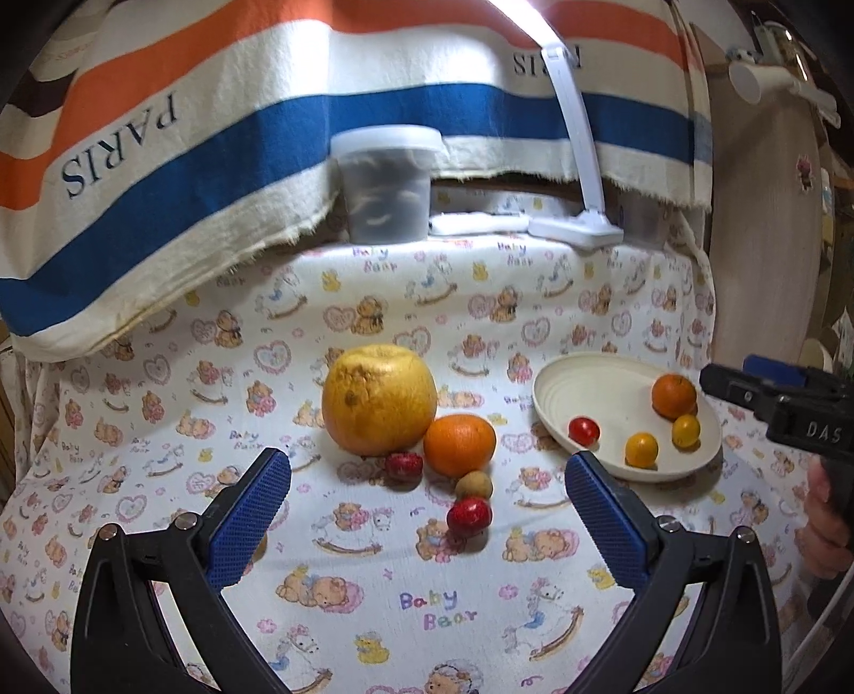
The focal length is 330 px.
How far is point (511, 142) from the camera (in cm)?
34.1
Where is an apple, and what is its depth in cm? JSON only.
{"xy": [469, 517], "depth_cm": 16.8}
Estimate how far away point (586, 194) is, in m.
0.342
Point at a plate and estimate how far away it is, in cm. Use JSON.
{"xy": [606, 388], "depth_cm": 30.8}
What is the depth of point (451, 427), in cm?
21.7
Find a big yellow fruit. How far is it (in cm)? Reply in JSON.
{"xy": [378, 405], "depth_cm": 20.9}
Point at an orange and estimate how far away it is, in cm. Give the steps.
Pixel: (458, 442)
Edge pixels: (423, 446), (496, 446)
Apparent size = 496 − 423 = 73 px
True size ≈ 4.9 cm
Depth = focal length × true size ÷ apparent size = 330 × 4.9 ÷ 73 = 22.2 cm
